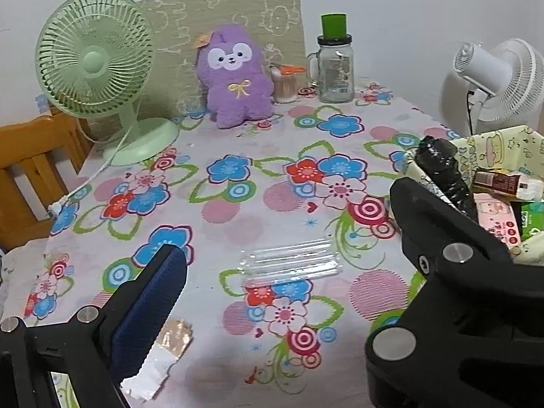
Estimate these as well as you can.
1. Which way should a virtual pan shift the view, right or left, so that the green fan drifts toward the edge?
right
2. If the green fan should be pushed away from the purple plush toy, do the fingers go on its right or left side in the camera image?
right
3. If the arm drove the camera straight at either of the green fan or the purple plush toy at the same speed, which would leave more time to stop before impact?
the purple plush toy
